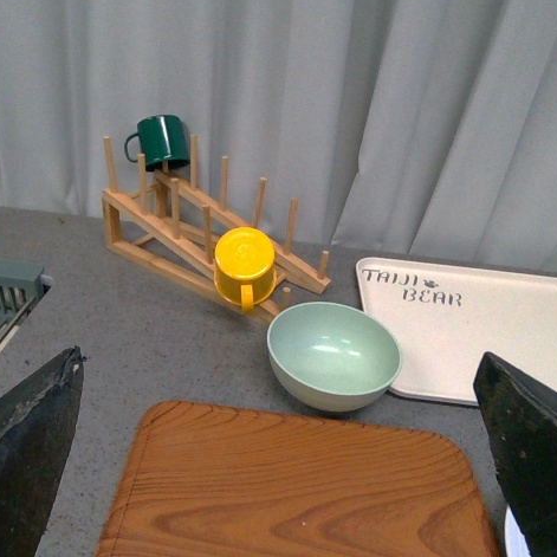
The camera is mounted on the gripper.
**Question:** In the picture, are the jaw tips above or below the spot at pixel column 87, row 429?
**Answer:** above

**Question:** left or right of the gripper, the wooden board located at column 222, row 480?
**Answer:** left

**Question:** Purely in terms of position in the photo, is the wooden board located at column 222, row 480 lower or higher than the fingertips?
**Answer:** lower

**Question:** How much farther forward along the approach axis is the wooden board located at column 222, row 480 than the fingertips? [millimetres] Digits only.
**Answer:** 180

